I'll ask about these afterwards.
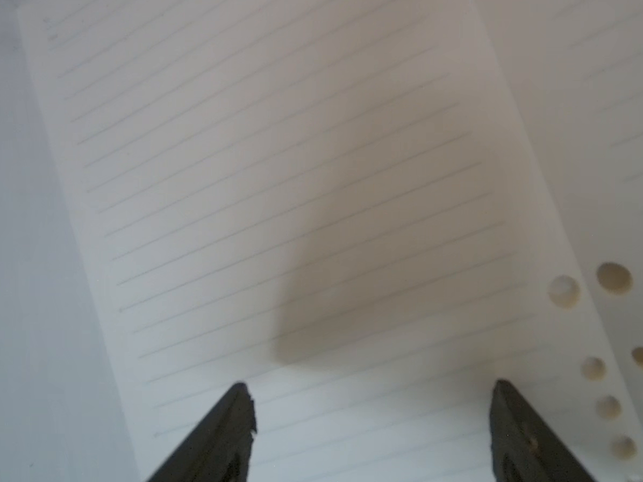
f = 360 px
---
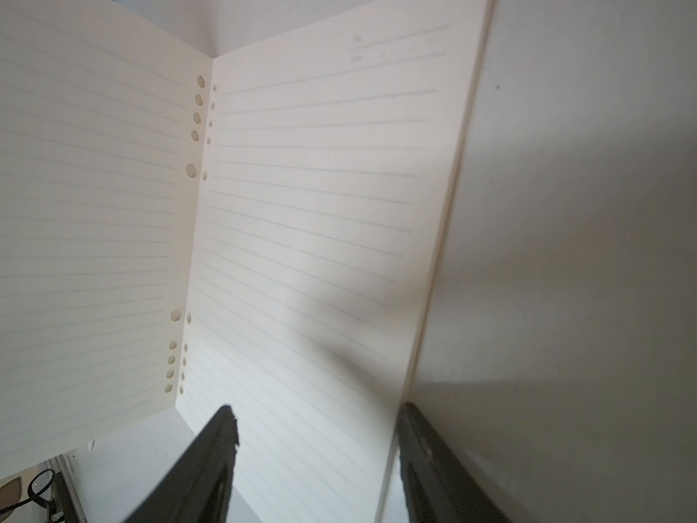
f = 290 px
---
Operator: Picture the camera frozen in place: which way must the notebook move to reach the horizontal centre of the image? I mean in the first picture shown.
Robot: Left
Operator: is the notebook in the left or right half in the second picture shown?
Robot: Left
